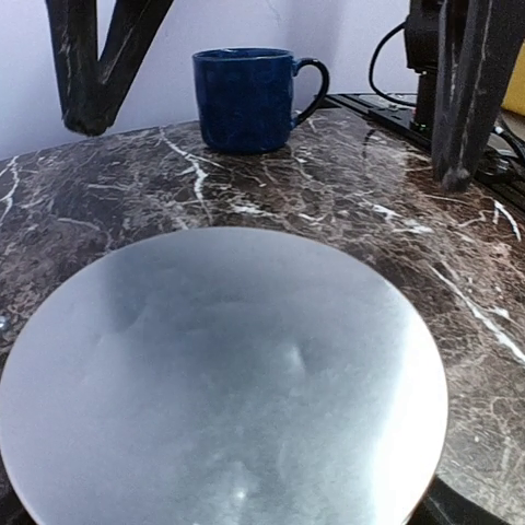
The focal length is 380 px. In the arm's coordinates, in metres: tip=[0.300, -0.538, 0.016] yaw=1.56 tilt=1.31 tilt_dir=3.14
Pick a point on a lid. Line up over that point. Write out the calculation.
Lid: at (219, 376)
Going straight down, the gripper lands at: (228, 462)
Offset right in the picture ~ 0.000 m
Offset up in the picture ~ -0.003 m
Picture right, in the arm's axes = (cos(yaw), sin(yaw)) = (cos(1.56), sin(1.56)) = (0.011, 1.000)
Picture up, in the arm's axes = (-sin(yaw), cos(yaw)) = (-1.000, 0.011)
Move = offset right * picture right + offset up * picture up = 0.000 * (0.011, 1.000) + (-0.003) * (-1.000, 0.011) = (0.003, 0.000) m
New position = tip + move = (0.300, -0.538) + (0.003, 0.000) = (0.303, -0.538) m
Distance to move = sqrt(0.003**2 + 0.000**2) = 0.003 m
Lined up before the move (within 0.02 m)? 0.003 < 0.02, so yes
